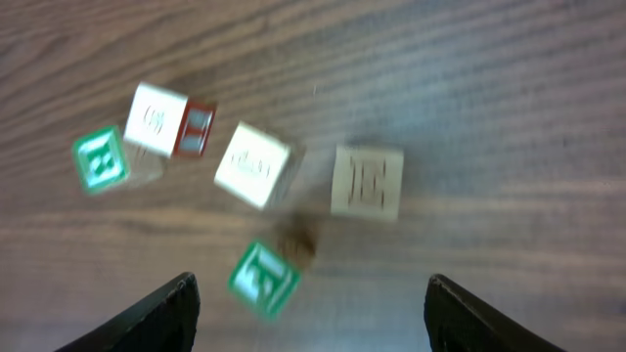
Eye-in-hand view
An instruction says 'move ___ from the pale wooden block at 368,166 to reach the green-faced block at 264,280' in the camera's view. Which word would make it wrong, left or right?
Right.

If the photo were rotated 90 degrees counterclockwise, would the pale wooden block at 368,166 appear above or below the green-faced block at 264,280?
Above.

